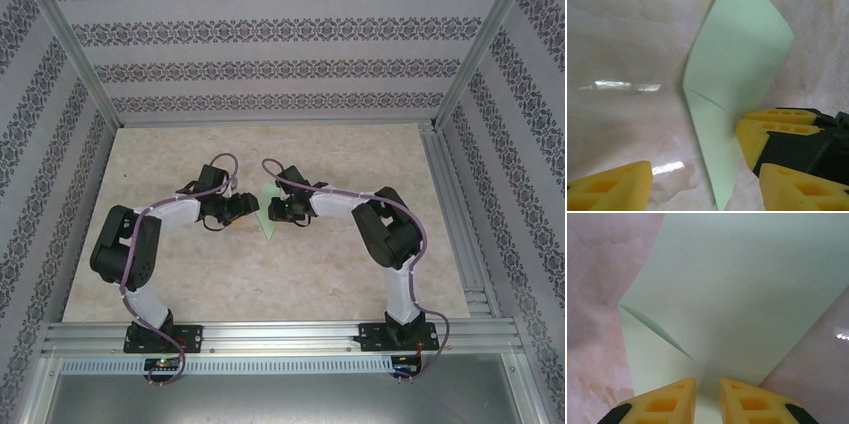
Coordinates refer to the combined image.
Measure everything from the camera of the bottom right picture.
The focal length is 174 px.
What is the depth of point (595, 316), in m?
0.132
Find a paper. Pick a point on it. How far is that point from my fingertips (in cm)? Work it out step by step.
Where the fingertips would meet: pixel (709, 385), depth ≈ 9.3 cm
Paper: pixel (742, 287), depth ≈ 8.4 cm
Ahead = object depth − fingertip depth = 8.4 − 9.3 = -0.9 cm
Right of the fingertips ≈ 1.6 cm
Down from the fingertips ≈ -5.1 cm
Total distance = √(ahead² + right² + down²) = √((-0.9)² + 1.6² + (-5.1)²) = 5.4 cm
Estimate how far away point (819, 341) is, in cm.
7.4
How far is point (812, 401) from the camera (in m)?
0.077
